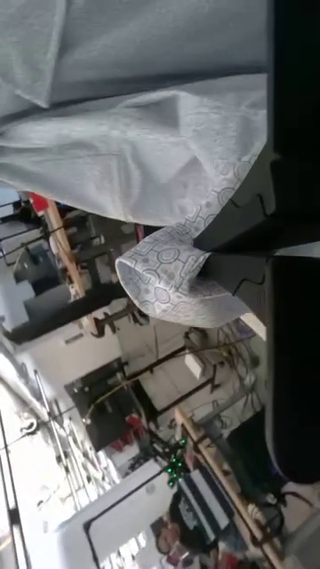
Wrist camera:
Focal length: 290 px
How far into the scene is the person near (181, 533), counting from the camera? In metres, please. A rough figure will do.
roughly 1.9 m
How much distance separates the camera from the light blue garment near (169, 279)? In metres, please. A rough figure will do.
roughly 0.1 m
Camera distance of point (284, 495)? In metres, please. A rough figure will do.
roughly 2.1 m
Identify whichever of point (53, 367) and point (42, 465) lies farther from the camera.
point (53, 367)
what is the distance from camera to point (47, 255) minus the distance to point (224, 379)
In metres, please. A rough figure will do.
roughly 0.6 m
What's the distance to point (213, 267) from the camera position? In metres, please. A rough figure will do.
roughly 0.1 m
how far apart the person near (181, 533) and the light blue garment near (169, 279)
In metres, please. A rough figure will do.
roughly 2.5 m
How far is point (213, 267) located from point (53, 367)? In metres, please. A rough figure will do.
roughly 5.1 m
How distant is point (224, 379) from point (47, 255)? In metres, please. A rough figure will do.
roughly 2.5 m
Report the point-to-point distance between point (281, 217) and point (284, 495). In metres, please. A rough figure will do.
roughly 2.7 m
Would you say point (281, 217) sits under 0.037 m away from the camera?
no
